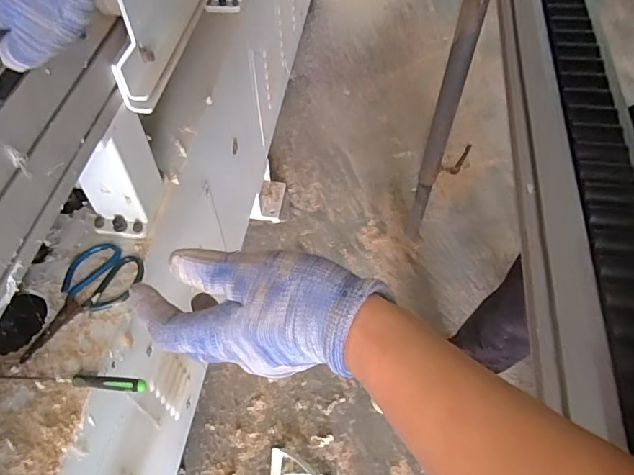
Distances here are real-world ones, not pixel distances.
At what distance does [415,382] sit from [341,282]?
0.056 meters

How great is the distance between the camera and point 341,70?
1828 mm

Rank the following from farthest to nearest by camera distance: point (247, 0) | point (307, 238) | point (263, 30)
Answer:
point (307, 238), point (263, 30), point (247, 0)

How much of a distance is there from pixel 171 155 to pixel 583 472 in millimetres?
732

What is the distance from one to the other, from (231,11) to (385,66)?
0.988m

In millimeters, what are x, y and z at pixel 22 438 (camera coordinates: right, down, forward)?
(-335, 228, 487)

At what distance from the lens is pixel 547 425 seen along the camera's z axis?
17.4 centimetres

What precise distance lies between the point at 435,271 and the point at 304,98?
808 millimetres

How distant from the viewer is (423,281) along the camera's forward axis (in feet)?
4.395

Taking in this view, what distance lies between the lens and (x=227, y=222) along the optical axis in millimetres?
1238

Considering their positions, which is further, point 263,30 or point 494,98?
point 494,98

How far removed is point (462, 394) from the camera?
18.2 cm

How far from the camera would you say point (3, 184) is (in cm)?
37.9

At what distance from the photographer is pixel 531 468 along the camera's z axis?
16.1 centimetres

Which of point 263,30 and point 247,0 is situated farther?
point 263,30

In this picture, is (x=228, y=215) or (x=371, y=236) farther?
(x=371, y=236)

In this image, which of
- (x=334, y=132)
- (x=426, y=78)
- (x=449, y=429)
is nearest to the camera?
(x=449, y=429)

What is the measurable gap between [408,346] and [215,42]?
0.972m

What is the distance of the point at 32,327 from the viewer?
59.0 centimetres

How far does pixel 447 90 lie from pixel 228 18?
0.477 meters

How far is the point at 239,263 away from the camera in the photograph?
228 mm

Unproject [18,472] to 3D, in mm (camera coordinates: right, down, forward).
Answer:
(-328, 258, 468)

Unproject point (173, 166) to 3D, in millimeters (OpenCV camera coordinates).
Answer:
(-239, -116, 766)
